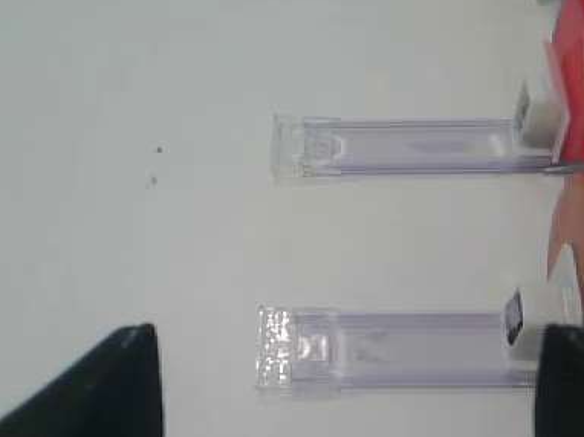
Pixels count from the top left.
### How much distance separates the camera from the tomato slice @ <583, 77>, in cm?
The camera depth at the tomato slice @ <583, 77> is 30.6 cm.

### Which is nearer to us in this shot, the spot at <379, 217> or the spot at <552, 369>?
Comparing how far the spot at <379, 217> and the spot at <552, 369> are from the camera, the nearer is the spot at <552, 369>.

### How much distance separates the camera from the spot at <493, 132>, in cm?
In camera coordinates, the spot at <493, 132> has a depth of 36.4 cm.

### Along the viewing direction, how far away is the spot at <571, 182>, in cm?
The spot at <571, 182> sits 27.5 cm from the camera.

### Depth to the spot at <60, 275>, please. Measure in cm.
By my estimate, the spot at <60, 275> is 35.9 cm from the camera.

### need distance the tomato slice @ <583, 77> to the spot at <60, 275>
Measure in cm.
The tomato slice @ <583, 77> and the spot at <60, 275> sit about 25.1 cm from each other.

